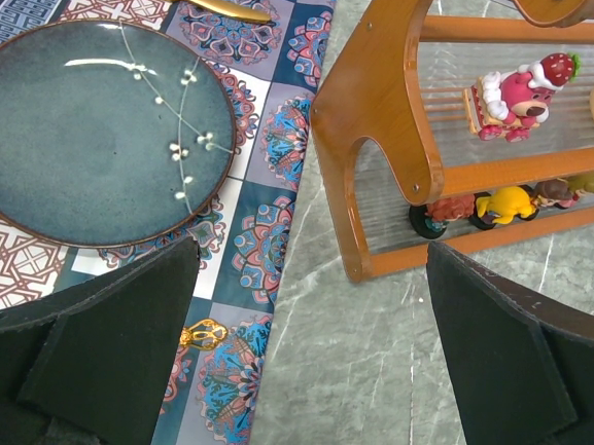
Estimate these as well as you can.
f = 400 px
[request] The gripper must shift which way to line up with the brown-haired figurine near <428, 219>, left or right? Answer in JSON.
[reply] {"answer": "right"}
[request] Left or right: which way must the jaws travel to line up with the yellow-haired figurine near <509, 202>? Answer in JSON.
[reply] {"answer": "right"}
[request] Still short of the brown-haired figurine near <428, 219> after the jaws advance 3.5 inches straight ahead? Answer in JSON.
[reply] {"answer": true}
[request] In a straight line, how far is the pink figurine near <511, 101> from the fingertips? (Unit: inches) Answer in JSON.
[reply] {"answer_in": 7.8}
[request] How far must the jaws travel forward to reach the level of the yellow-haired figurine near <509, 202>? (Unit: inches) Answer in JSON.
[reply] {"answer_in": 6.9}
